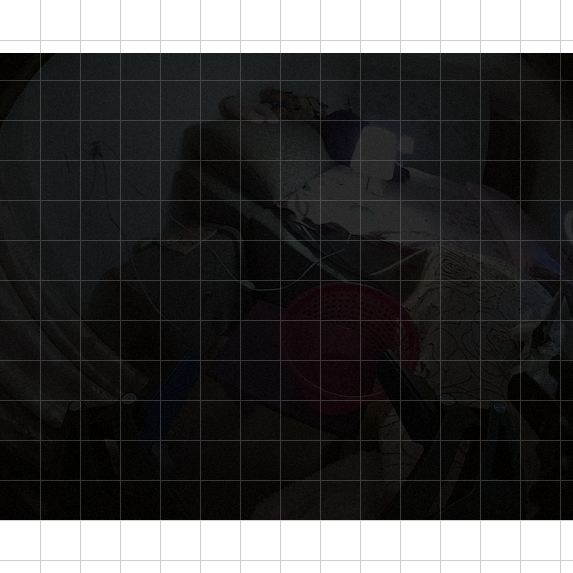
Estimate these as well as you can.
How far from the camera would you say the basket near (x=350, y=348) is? roughly 437 mm
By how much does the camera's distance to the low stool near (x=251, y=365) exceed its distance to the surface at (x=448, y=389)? roughly 301 mm
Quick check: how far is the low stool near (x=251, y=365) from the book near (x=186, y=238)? roughly 595 mm
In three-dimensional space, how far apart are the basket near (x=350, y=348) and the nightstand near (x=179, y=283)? roughly 543 mm
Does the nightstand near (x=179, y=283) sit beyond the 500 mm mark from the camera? yes
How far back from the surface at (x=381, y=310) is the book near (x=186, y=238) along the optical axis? roughly 446 mm
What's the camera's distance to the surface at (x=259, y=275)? roughly 966 mm
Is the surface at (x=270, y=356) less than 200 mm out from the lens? no
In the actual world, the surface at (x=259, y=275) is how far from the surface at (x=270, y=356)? roughly 539 mm
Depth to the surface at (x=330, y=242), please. roughly 783 mm
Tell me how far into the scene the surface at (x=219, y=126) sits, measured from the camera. roughly 745 mm
